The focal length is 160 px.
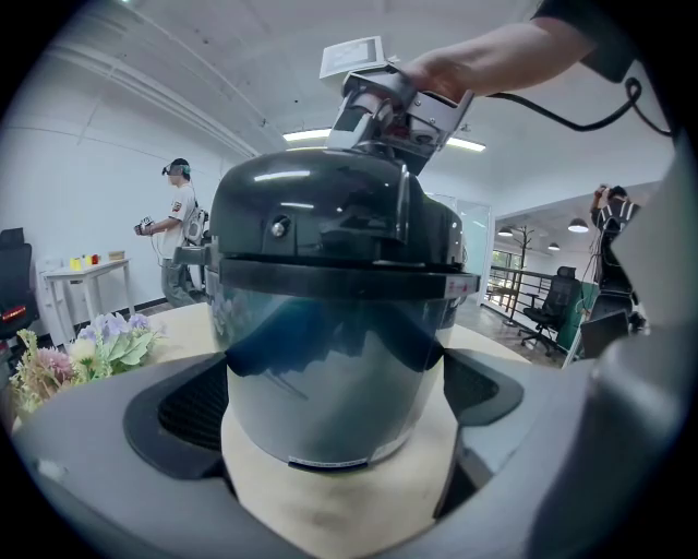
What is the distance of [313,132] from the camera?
2.21 meters

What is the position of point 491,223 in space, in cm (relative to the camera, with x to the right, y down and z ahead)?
(352.5, -131.6, 309.2)

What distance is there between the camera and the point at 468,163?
292.4 centimetres

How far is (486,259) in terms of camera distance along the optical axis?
327.4 centimetres

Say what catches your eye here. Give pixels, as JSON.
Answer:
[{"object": "lid", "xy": [327, 207]}]

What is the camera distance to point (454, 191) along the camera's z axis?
3169 millimetres

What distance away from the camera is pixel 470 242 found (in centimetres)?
332.6

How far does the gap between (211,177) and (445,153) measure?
504.6cm

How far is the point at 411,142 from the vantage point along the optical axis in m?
0.14

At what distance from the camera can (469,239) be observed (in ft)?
10.87

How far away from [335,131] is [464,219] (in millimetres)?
4379

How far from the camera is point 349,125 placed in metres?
0.11

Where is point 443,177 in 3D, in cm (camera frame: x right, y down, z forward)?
(228.0, -234.0, 314.7)
